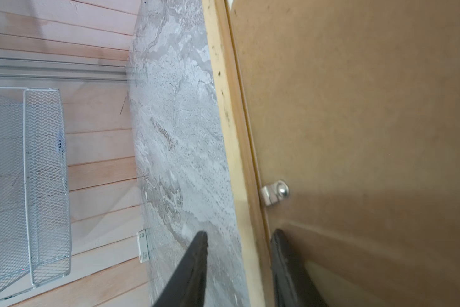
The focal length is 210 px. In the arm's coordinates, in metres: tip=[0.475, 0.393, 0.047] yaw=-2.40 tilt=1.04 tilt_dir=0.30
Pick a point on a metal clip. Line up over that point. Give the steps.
Metal clip: pixel (275, 191)
Spot straight below the gripper: (260, 232)
Offset right in the image ≈ 0.003 m
Offset up in the image ≈ 0.018 m
Image right, in the arm's axes = (cos(yaw), sin(yaw)) = (cos(-2.40), sin(-2.40)) = (-0.737, -0.675)
Image up, in the arm's axes = (-sin(yaw), cos(yaw)) = (0.675, -0.737)
Move = offset right × image right + offset up × image up = 0.003 × (-0.737, -0.675) + 0.018 × (0.675, -0.737) = (0.010, -0.015) m
Target = tip + move = (0.475, 0.393) + (0.010, -0.015) = (0.485, 0.378) m
Distance to move = √(0.010² + (-0.015)²) = 0.018 m
Lined up before moving (within 0.02 m)? 0.018 < 0.02, so yes
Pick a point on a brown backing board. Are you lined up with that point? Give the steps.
Brown backing board: pixel (393, 39)
Spot straight below the gripper: (260, 232)
Offset right in the image ≈ 0.048 m
Offset up in the image ≈ 0.076 m
Image right, in the arm's axes = (cos(yaw), sin(yaw)) = (cos(-2.40), sin(-2.40)) = (-0.737, -0.675)
Image up, in the arm's axes = (-sin(yaw), cos(yaw)) = (0.675, -0.737)
Move = offset right × image right + offset up × image up = 0.048 × (-0.737, -0.675) + 0.076 × (0.675, -0.737) = (0.016, -0.088) m
Target = tip + move = (0.475, 0.393) + (0.016, -0.088) = (0.491, 0.305) m
Distance to move = √(0.016² + (-0.088)²) = 0.089 m
Lined up (within 0.02 m)? 0.089 ≥ 0.02, so no
